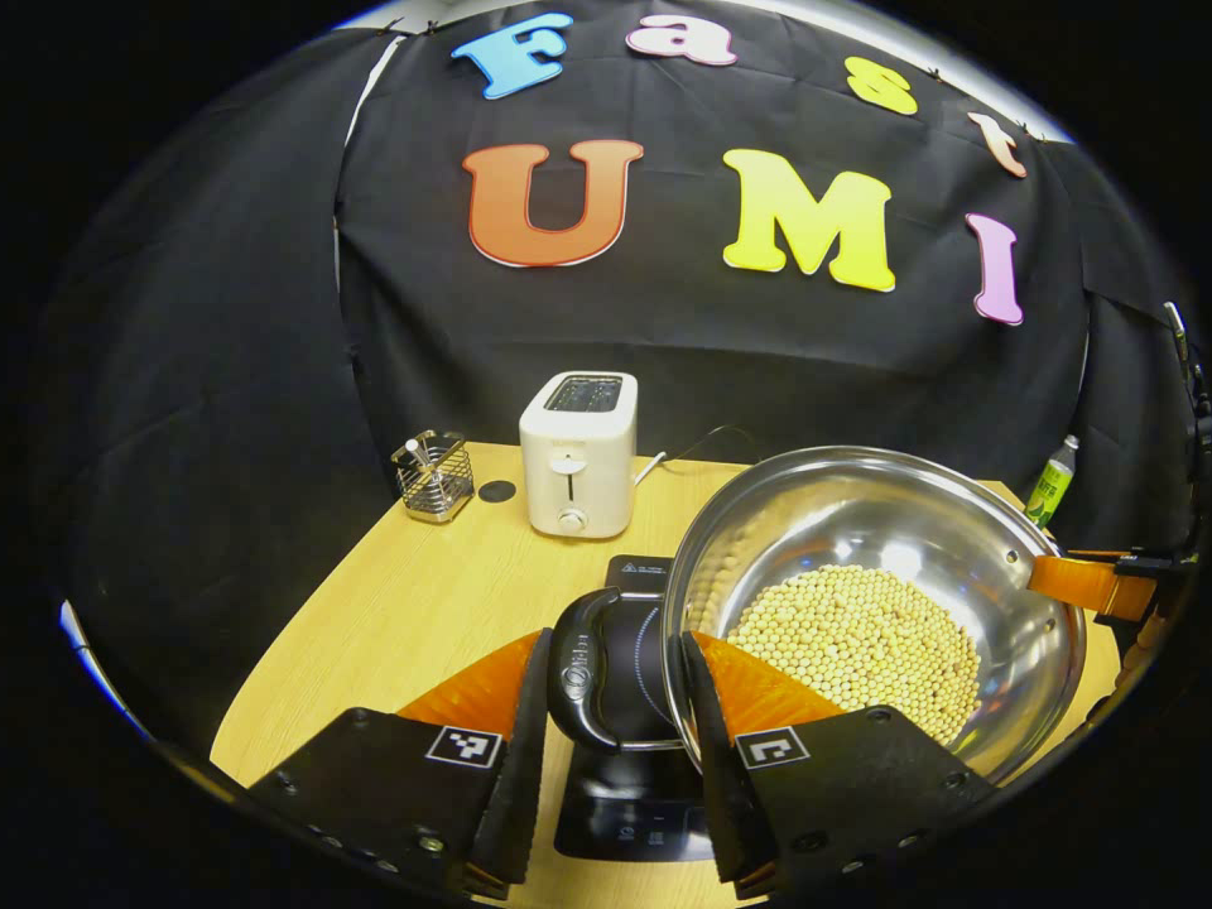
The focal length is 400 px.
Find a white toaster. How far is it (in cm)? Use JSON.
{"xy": [580, 412], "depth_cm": 42.8}
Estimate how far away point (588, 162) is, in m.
0.496
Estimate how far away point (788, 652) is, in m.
0.186
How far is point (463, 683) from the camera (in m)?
0.093
